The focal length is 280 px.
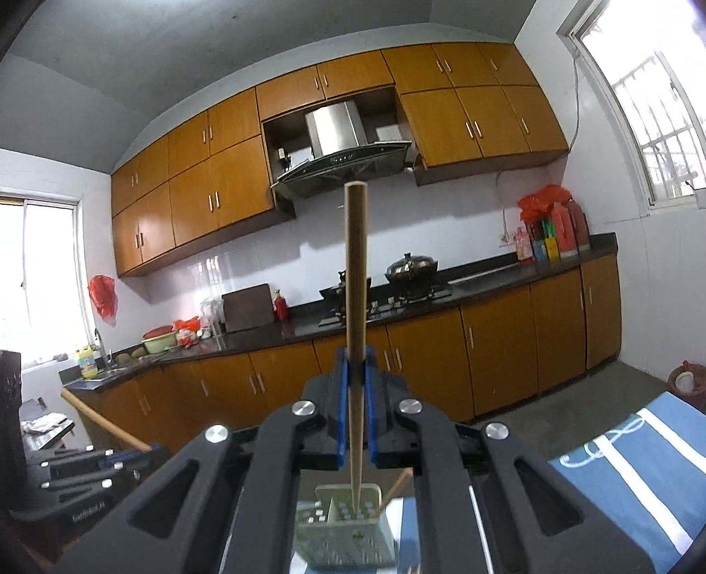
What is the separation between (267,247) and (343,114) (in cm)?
106.6

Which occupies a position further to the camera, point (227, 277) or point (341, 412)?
point (227, 277)

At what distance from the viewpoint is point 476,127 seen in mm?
1399

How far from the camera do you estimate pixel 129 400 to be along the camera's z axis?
115.9cm

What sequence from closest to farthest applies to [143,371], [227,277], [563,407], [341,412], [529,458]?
[529,458], [341,412], [563,407], [143,371], [227,277]

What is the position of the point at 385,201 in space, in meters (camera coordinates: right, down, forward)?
(0.220, -0.587, 1.859)

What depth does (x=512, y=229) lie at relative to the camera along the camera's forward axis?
1.761 meters

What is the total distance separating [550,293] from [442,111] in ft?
4.052

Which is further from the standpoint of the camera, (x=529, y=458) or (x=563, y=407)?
(x=563, y=407)

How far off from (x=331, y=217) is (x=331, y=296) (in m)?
0.626

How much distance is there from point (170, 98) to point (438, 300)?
8.196 ft

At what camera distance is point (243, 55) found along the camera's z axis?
1.427m

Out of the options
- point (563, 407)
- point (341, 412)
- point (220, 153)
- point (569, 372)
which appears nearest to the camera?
point (341, 412)

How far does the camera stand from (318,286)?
194.1 centimetres

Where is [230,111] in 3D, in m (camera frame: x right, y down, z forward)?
(-0.855, -1.219, 1.541)

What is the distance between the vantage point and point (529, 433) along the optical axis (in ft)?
3.543

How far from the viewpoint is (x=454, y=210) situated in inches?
71.15

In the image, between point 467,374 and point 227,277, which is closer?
point 467,374

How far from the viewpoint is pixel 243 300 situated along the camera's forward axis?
1965 millimetres

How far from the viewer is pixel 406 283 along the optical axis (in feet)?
5.168

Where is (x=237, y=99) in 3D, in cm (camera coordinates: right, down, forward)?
(-81.9, -131.6, 152.9)

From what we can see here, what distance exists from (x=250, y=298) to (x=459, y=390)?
1520mm

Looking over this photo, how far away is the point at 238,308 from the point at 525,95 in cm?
260.9
